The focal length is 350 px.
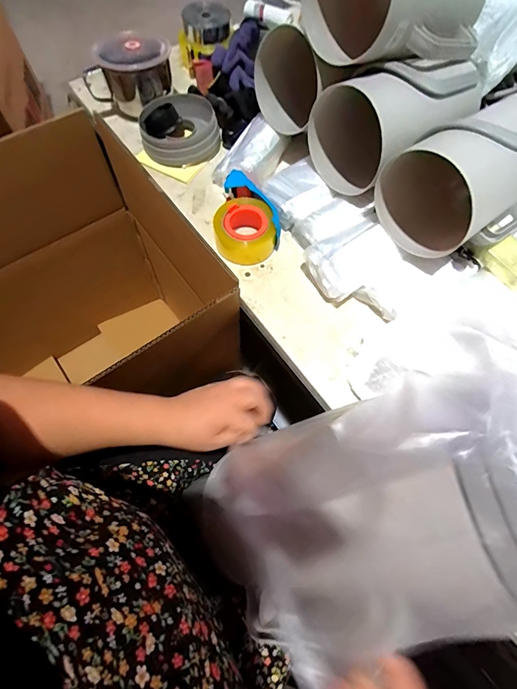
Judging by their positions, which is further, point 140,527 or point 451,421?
point 140,527

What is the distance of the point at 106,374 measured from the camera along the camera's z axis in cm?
46.0

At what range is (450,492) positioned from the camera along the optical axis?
214 mm

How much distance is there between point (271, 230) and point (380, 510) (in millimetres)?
464

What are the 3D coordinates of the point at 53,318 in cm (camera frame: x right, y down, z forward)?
(-57.6, -7.3, 99.0)

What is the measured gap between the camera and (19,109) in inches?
41.90

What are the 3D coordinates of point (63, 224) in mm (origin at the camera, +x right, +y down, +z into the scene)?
(-438, -268, 790)

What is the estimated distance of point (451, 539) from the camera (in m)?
0.21

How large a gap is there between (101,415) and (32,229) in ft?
1.93

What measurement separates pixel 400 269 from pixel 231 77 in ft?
1.79

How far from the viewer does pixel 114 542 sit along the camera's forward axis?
24.5 cm

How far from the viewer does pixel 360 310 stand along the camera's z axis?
0.57 metres

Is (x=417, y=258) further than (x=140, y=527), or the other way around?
(x=417, y=258)

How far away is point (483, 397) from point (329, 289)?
36.9 cm

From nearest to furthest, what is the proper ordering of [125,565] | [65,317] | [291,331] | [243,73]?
1. [125,565]
2. [291,331]
3. [243,73]
4. [65,317]

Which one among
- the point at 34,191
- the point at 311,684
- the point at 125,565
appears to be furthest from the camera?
the point at 34,191

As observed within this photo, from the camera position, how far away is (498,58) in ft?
2.13

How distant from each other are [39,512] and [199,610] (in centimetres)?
13.8

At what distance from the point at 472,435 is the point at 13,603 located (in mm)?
249

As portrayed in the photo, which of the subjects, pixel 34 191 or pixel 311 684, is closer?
pixel 311 684

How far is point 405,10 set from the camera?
458mm

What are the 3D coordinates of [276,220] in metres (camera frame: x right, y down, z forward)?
(0.030, -0.209, 0.592)

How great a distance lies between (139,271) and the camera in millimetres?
1073
